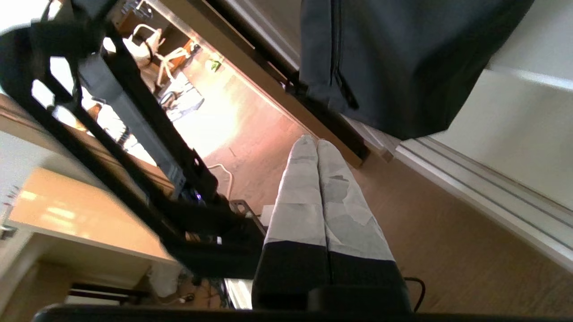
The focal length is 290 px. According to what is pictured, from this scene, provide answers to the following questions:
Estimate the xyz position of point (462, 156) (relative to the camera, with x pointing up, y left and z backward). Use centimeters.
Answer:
(1.3, -46.6, -76.0)

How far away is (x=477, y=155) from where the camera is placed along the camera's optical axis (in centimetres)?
73.5

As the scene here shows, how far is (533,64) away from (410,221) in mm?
571

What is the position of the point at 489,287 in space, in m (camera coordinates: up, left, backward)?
(-0.292, -0.467, -0.656)

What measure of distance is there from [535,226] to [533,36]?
1.441 ft

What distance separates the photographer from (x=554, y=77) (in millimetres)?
328

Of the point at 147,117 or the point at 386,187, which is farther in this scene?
the point at 386,187

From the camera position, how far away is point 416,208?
0.840 m

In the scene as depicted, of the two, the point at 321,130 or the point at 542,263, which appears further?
the point at 321,130

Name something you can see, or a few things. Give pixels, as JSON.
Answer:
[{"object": "bag", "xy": [402, 57]}]

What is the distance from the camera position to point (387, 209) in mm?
894

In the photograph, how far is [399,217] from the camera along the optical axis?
860 mm

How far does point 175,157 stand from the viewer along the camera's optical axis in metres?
0.558

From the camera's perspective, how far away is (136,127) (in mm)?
529

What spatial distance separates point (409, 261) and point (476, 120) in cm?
42.9

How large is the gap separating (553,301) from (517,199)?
0.696 ft

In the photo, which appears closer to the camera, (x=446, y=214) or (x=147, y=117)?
(x=147, y=117)

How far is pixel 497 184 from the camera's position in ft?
2.237
